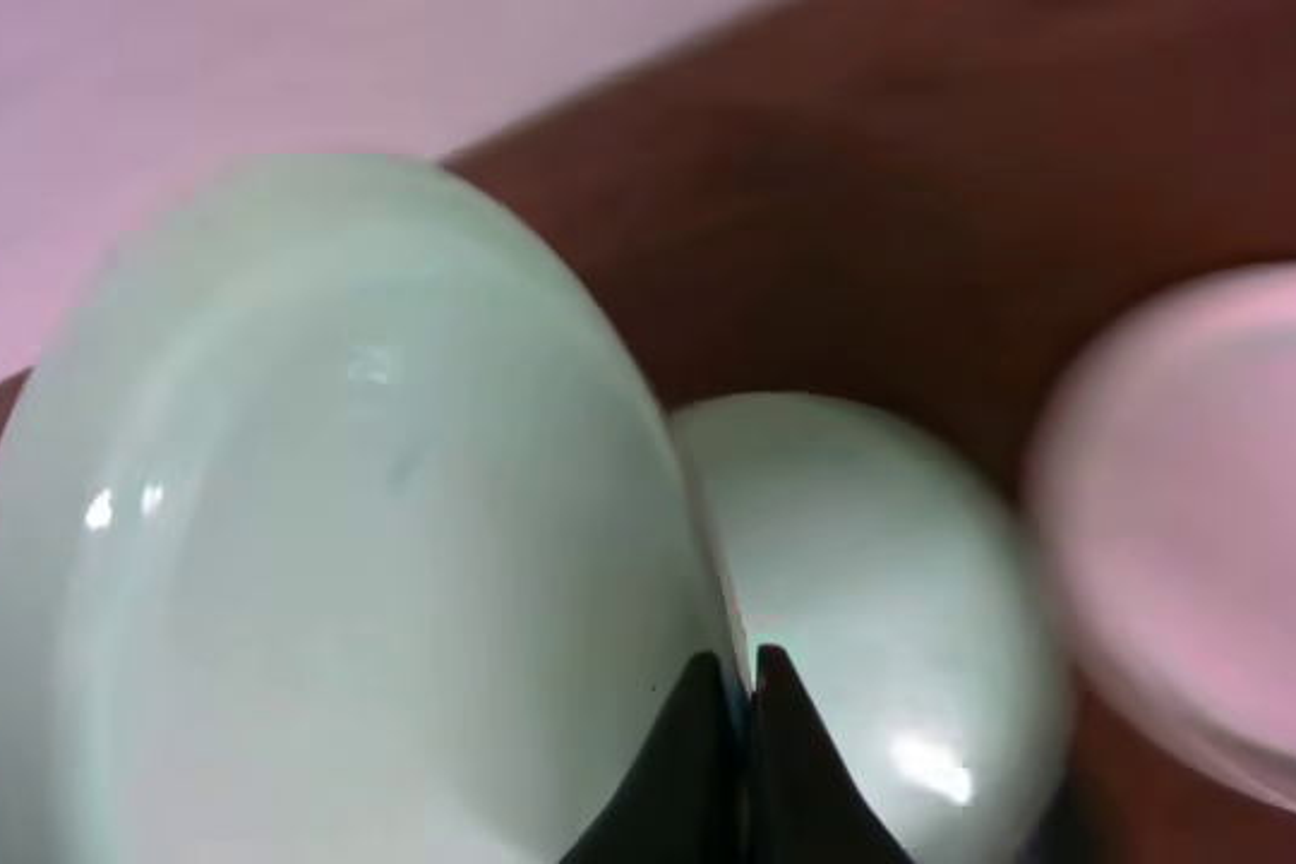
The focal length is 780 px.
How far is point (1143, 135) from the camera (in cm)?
33.2
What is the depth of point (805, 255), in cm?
36.5
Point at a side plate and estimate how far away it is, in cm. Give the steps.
Pixel: (1285, 517)
Endpoints: (1263, 267), (1263, 800)
Apparent size = 800 - 267 = 533 px
Physical size ≈ 18.4 cm
Distance from the camera = focal length * physical size / apparent size = 780 * 18.4 / 533 = 26.9 cm
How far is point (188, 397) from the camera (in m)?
0.132
